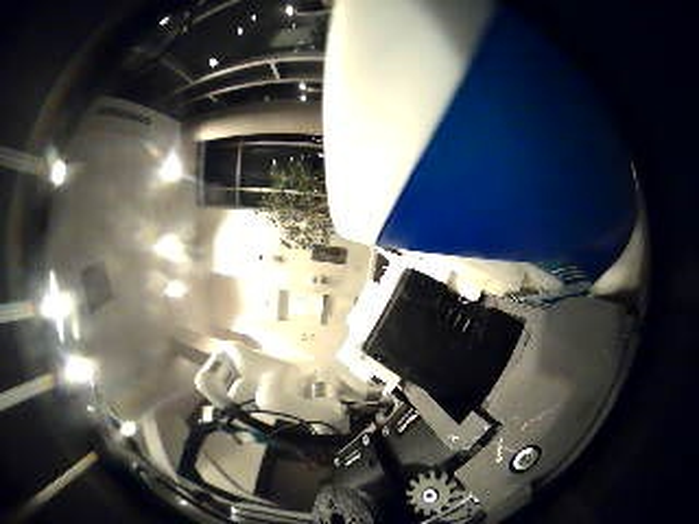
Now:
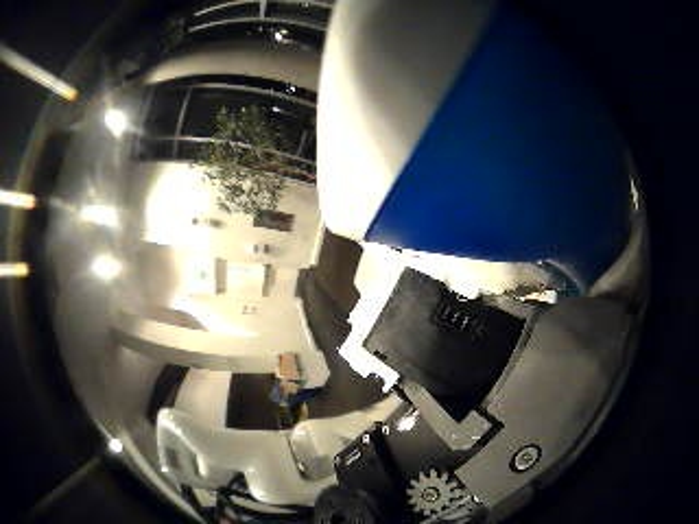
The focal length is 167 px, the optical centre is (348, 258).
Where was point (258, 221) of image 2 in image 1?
[315, 256]
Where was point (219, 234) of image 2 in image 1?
[281, 268]
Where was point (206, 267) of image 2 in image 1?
[270, 296]
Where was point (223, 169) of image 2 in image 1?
[282, 213]
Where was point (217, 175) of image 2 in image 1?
[277, 219]
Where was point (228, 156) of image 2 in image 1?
[285, 202]
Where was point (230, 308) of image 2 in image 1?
[291, 334]
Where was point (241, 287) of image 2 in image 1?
[302, 315]
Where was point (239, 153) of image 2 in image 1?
[293, 200]
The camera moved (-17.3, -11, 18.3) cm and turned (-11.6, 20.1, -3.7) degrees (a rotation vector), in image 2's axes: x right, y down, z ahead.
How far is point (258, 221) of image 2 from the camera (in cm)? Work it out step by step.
Same point in image 1: (315, 256)
Lens distortion: too large to triangulate
Estimated depth ≈ 261.6 cm
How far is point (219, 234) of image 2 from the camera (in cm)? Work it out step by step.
Same point in image 1: (281, 268)
Lens distortion: too large to triangulate
Estimated depth ≈ 239.8 cm
